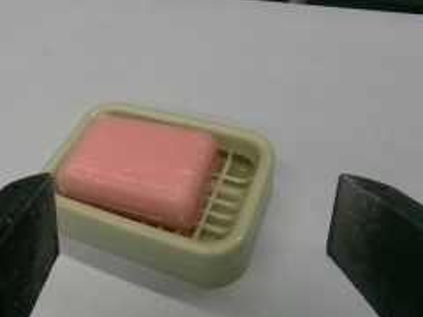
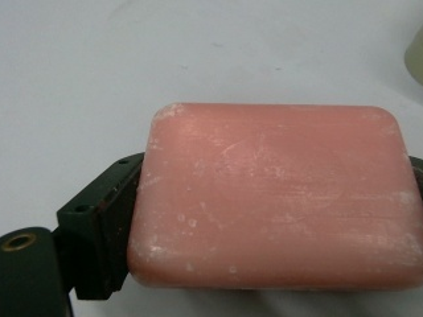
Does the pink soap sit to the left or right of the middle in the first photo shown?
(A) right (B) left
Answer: B
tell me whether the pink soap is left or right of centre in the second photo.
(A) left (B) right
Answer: B
